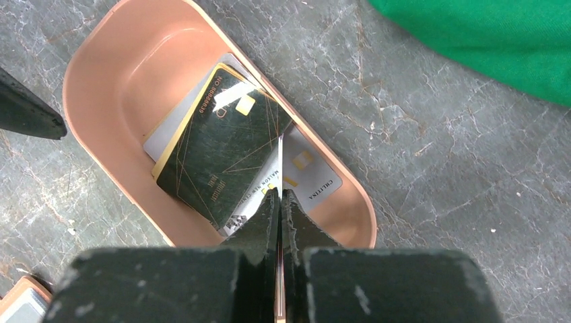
Question: How far left/right must the TCP travel to sit in line with the black gold-edged VIP card (millimeters)?
Answer: left 35

Question: Tell me the gap between the fingertips and the green cloth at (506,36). Report lengths in millimeters. Number only.
Answer: 129

Question: How far does the TCP still need to travel forward to reach the level of the black gold-edged VIP card (millimeters)? Number only.
Answer: 40

